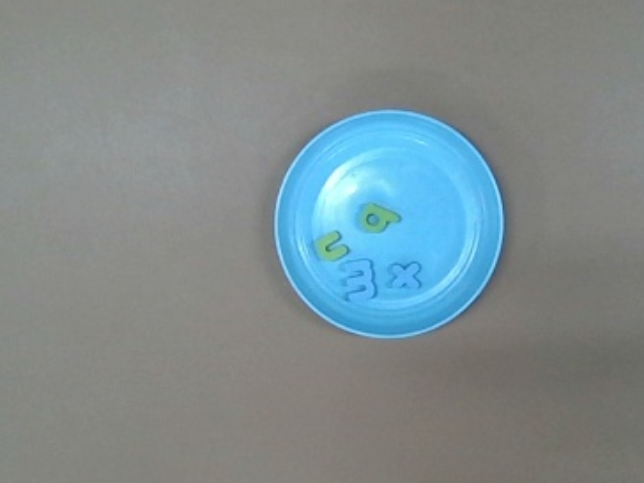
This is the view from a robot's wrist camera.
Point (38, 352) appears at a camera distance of 66 cm.
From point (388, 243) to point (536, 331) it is 16 cm.
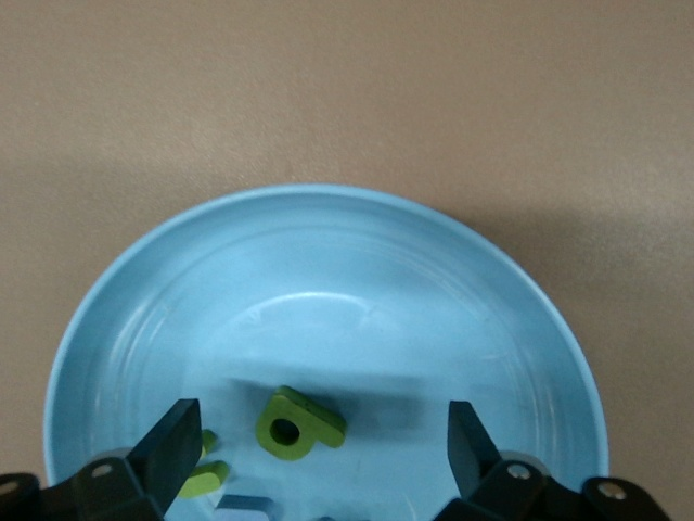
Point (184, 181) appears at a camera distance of 16 cm.
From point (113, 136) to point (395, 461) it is 17 cm.
